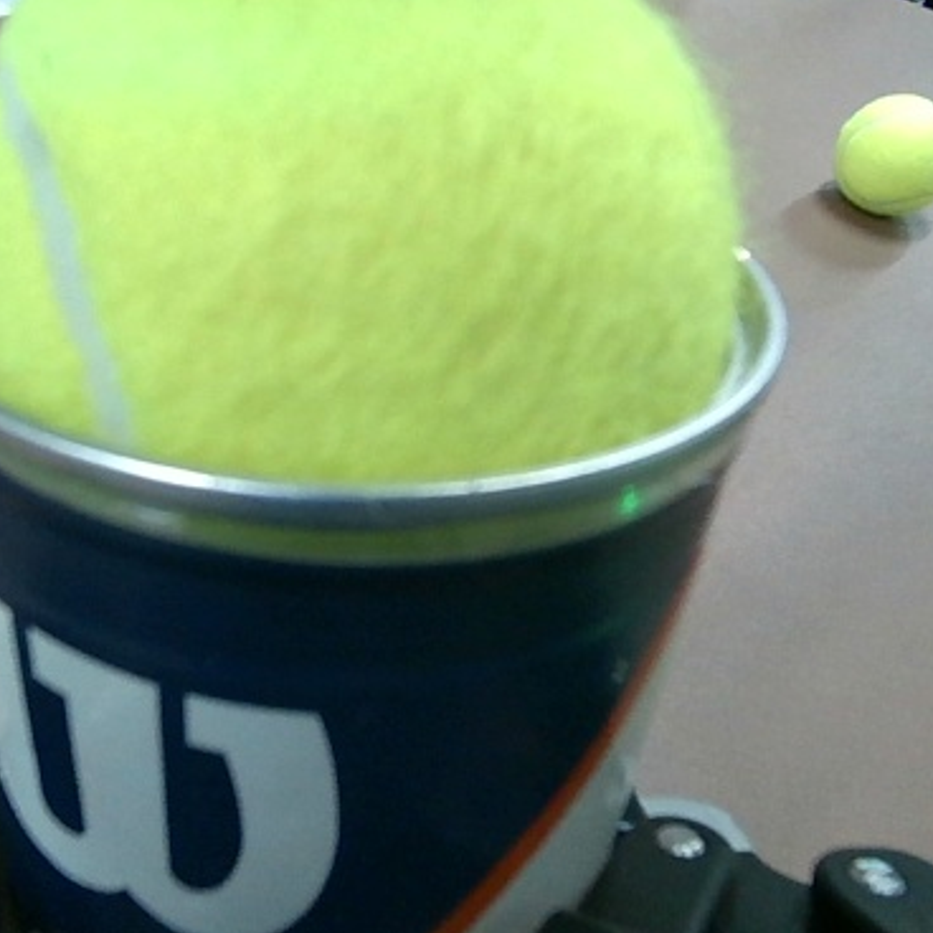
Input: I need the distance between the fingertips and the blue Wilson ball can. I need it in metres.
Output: 0.100
